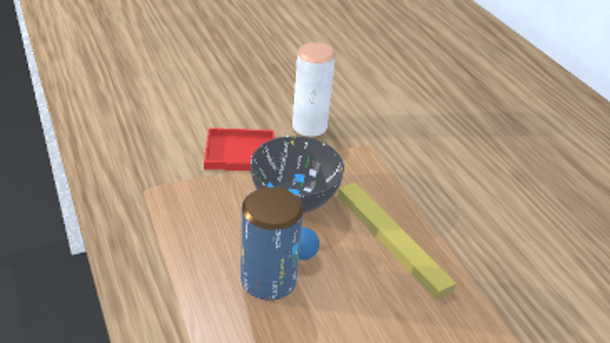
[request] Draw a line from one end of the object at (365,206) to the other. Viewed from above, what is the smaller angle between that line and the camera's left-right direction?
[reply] Approximately 58°.
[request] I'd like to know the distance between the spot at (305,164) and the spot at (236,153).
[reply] Approximately 11 centimetres.
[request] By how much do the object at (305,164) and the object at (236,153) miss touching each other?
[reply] Approximately 2 centimetres.
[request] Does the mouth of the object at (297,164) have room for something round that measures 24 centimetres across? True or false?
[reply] False.
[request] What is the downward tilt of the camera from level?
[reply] Approximately 40°.
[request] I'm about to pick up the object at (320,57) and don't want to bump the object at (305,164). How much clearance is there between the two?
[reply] Approximately 8 centimetres.
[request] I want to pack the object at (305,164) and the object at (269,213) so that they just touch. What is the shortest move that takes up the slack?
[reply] Approximately 5 centimetres.
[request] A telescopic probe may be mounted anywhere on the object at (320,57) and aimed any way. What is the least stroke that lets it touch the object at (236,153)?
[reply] Approximately 3 centimetres.
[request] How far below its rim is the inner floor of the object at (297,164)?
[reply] Approximately 6 centimetres.
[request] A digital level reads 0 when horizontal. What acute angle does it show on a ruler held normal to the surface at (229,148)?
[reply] Approximately 90°.
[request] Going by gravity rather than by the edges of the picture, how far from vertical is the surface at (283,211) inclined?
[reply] Approximately 89°.
